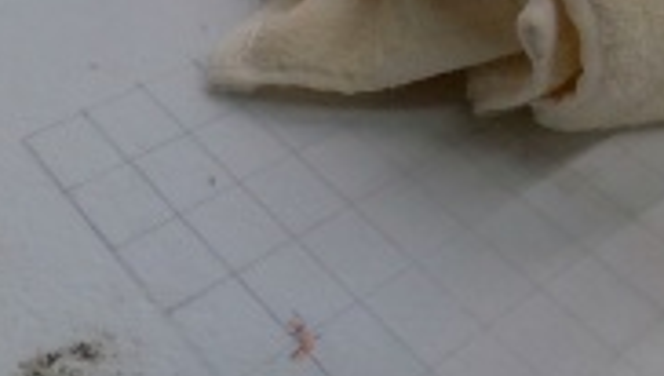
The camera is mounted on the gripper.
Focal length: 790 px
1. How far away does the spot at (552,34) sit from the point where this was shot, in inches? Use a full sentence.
In this image, the depth of the spot at (552,34) is roughly 8 inches.
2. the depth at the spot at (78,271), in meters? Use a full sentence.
Along the camera's viewing axis, the spot at (78,271) is 0.18 meters out.
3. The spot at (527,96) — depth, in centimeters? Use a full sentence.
The spot at (527,96) appears at a camera distance of 21 centimeters.
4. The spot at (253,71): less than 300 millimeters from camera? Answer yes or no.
Yes.
